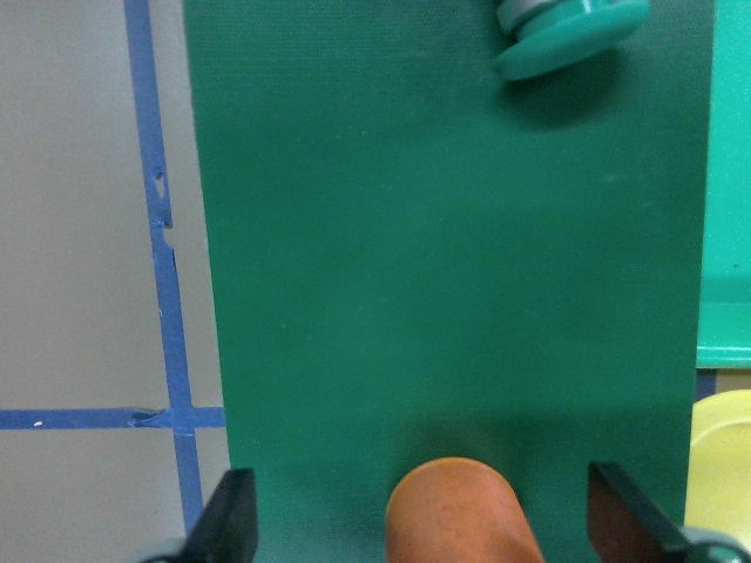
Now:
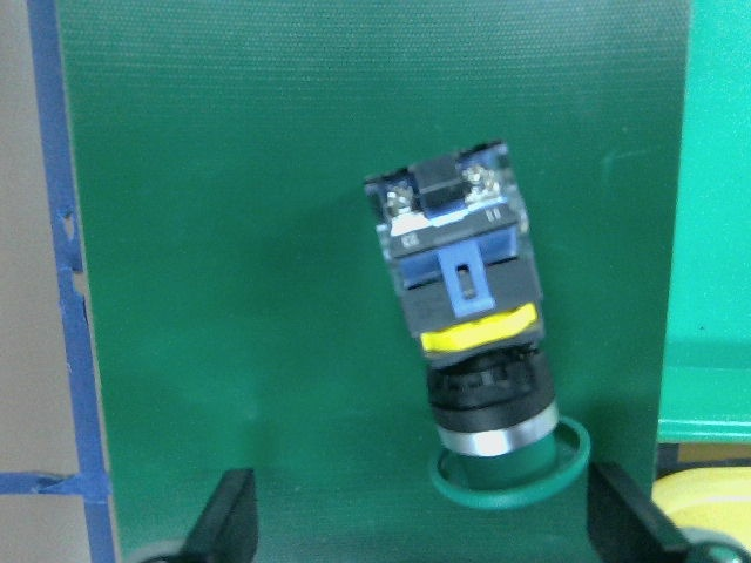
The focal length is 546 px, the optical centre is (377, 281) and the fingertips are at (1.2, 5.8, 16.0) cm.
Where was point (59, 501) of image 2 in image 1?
[152, 434]
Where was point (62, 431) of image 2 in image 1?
[155, 370]
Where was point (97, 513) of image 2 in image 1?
[185, 445]
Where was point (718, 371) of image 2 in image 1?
[747, 305]
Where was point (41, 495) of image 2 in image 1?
[137, 428]
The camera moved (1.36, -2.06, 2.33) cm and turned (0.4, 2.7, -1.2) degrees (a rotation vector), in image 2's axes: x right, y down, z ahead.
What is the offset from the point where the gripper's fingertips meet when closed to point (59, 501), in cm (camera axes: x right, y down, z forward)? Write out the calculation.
Match in image 1: (152, 434)
Lens distortion: small
Corrected for the turn = (152, 434) rotated by (-0.4, -2.7, 1.2) degrees = (117, 436)
Disparity in y = 436 - 501 = -65 px
Pixels from centre = 436 - 281 = 155 px
Depth = (focal length × move down - pixels from centre × move ahead) / disparity = (546 × (-2.06) - 155 × 2.33) / (-65) = (-1124.76 - 361.15) / (-65) = -1485.91 / (-65) = 22.9 cm
Right of the camera = (x - centre x) × depth / focal length = (59 - 377) × 22.9 / 546 = -13.3 cm
Down from the camera = (y - centre y) × depth / focal length = (501 - 281) × 22.9 / 546 = 9.2 cm
From the fingertips = (right, down, depth) - fingertips = (-13.3, 9.2, 22.9) - (1.2, 5.8, 16.0) = (-14.5, 3.4, 6.9) cm
Between the fingers? no
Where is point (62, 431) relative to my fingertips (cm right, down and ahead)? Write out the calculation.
Match in image 1: (155, 370)
Lens distortion: small
Corrected for the turn = (155, 370) rotated by (-0.4, -2.7, 1.2) degrees = (122, 371)
Disparity in x = 122 - 62 = 60 px
Pixels from centre = 122 - 377 = -255 px
Depth = (focal length × move right - pixels from centre × move ahead) / disparity = (546 × 1.36 - (-255) × 2.33) / 60 = (742.56 - (-594.15)) / 60 = 1336.71 / 60 = 22.3 cm
Right of the camera = (x - centre x) × depth / focal length = (62 - 377) × 22.3 / 546 = -12.9 cm
Down from the camera = (y - centre y) × depth / focal length = (431 - 281) × 22.3 / 546 = 6.1 cm
From the fingertips = (right, down, depth) - fingertips = (-12.9, 6.1, 22.3) - (1.2, 5.8, 16.0) = (-14.1, 0.3, 6.3) cm
Between the fingers? no
